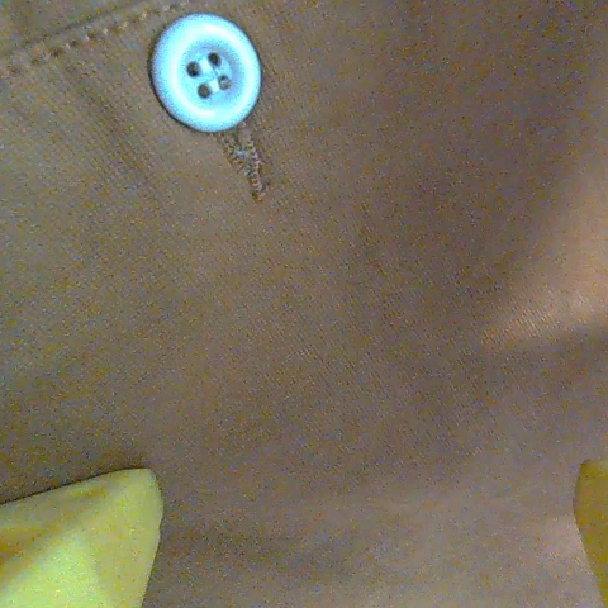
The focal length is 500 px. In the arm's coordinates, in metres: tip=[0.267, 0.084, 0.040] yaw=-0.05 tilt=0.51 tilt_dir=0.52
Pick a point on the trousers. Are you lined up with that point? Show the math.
Trousers: pixel (426, 318)
Going straight down, the gripper lands at: (336, 460)
Gap right in the picture ~ 0.019 m
Gap up in the picture ~ 0.030 m
Picture right, in the arm's axes = (cos(yaw), sin(yaw)) = (cos(-0.05), sin(-0.05)) = (0.999, -0.050)
Picture up, in the arm's axes = (-sin(yaw), cos(yaw)) = (0.050, 0.999)
Move = gap right * picture right + gap up * picture up = 0.019 * (0.999, -0.050) + 0.030 * (0.050, 0.999) = (0.020, 0.029) m
Goal = tip + move = (0.267, 0.084) + (0.020, 0.029) = (0.287, 0.113) m
Distance to move = sqrt(0.020**2 + 0.029**2) = 0.035 m
Lined up (within 0.02 m)? 0.035 >= 0.02, so no
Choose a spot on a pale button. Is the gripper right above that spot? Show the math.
Pale button: pixel (207, 71)
Going straight down, the gripper lands at: (336, 460)
Gap right in the picture ~ -0.025 m
Gap up in the picture ~ 0.072 m
Picture right, in the arm's axes = (cos(yaw), sin(yaw)) = (cos(-0.05), sin(-0.05)) = (0.999, -0.050)
Picture up, in the arm's axes = (-sin(yaw), cos(yaw)) = (0.050, 0.999)
Move = gap right * picture right + gap up * picture up = -0.025 * (0.999, -0.050) + 0.072 * (0.050, 0.999) = (-0.021, 0.073) m
Goal = tip + move = (0.267, 0.084) + (-0.021, 0.073) = (0.246, 0.157) m
Distance to move = sqrt((-0.021)**2 + 0.073**2) = 0.076 m
Lined up (within 0.02 m)? 0.076 >= 0.02, so no
